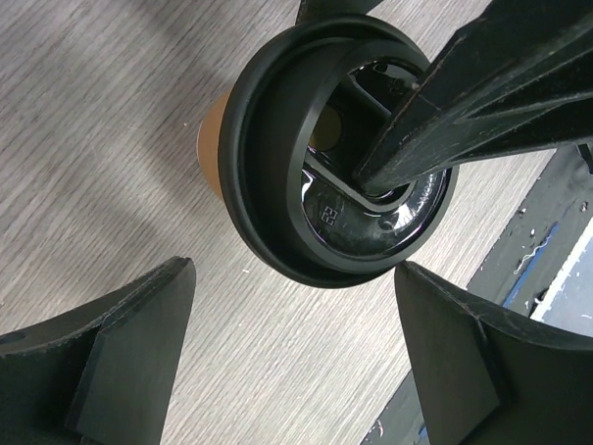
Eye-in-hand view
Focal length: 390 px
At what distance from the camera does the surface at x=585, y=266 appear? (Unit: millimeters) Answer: about 410 millimeters
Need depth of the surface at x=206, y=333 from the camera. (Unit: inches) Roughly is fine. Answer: about 9 inches
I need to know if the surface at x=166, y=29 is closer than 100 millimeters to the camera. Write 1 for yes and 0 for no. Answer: 0
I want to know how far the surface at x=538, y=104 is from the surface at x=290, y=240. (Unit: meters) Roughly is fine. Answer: about 0.07 meters
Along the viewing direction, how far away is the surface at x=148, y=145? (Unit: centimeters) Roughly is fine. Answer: about 18 centimeters
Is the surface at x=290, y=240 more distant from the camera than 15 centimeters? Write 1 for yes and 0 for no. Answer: 0
